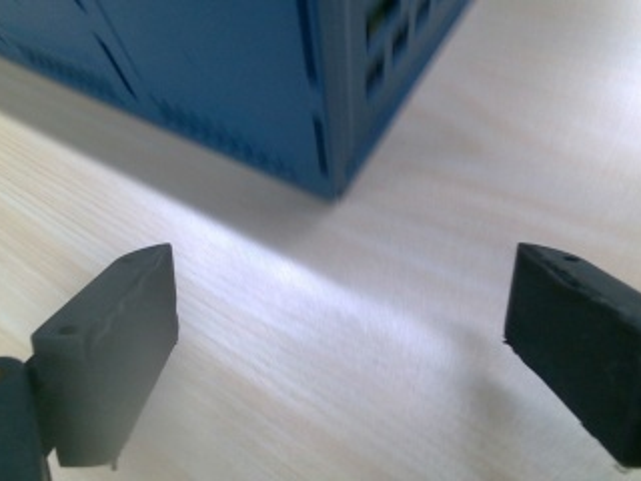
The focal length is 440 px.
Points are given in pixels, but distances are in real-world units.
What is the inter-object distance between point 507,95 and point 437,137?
0.111ft

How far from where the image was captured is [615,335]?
6.8cm

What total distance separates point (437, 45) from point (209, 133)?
98 mm

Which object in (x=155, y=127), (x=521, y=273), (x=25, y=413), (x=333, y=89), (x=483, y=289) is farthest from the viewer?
(x=155, y=127)

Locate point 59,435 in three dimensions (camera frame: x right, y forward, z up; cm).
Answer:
(-4.0, 6.4, -3.0)

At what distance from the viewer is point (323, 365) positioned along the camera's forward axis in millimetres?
123

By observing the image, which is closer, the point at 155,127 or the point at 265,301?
the point at 265,301

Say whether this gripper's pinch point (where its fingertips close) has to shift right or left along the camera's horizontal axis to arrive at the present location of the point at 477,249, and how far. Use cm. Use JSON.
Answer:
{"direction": "right", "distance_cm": 4.4}

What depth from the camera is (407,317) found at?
128mm

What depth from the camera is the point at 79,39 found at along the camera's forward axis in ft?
0.478

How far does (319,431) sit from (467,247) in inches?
2.77

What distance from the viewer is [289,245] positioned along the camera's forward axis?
143mm

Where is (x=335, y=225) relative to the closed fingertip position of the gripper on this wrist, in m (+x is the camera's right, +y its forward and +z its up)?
(0.000, 0.032, 0.011)

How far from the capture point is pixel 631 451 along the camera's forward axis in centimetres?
6.6

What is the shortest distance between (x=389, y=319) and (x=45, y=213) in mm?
131

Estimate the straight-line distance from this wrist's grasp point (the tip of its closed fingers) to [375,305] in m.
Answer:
0.025

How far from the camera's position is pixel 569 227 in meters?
0.138

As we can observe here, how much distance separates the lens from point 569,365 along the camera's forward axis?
0.254 ft

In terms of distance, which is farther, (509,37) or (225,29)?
(509,37)

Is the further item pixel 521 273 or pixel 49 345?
pixel 521 273

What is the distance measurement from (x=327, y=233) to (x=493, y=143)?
68mm

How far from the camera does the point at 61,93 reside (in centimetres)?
18.9

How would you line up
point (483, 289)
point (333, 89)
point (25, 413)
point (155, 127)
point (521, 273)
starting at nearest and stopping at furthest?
point (25, 413) < point (521, 273) < point (333, 89) < point (483, 289) < point (155, 127)

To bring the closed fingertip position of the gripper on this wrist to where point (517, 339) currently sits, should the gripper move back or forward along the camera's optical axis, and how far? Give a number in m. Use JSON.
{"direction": "back", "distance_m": 0.022}

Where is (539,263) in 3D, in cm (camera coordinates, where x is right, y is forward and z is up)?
(4.1, 8.4, -0.4)

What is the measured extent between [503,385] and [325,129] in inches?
3.28

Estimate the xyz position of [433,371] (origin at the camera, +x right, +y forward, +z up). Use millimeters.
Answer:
(31, 120, -36)
